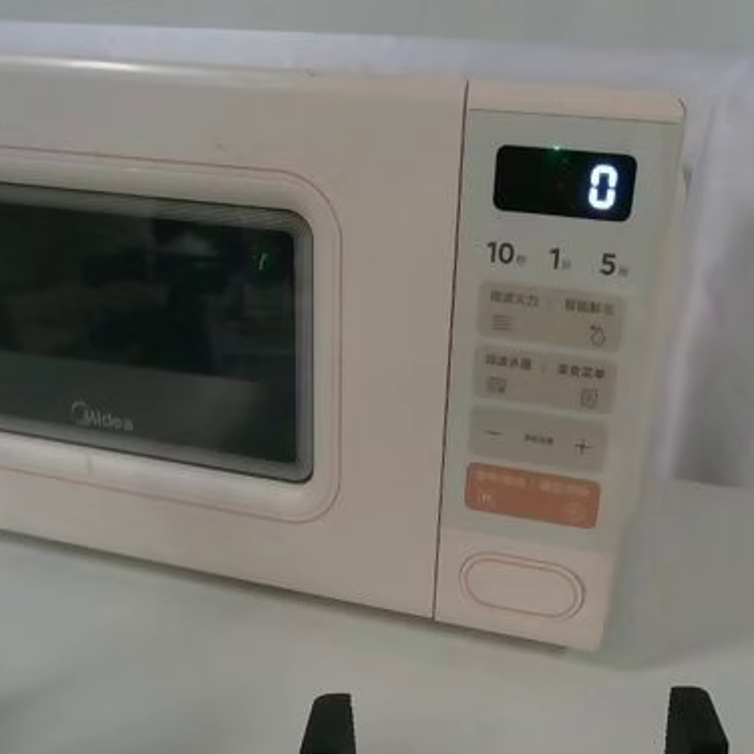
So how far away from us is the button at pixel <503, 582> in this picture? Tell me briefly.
The camera is 368 millimetres from the button at pixel <503, 582>.
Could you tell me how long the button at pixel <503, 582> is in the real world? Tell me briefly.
Somewhere around 57 millimetres.
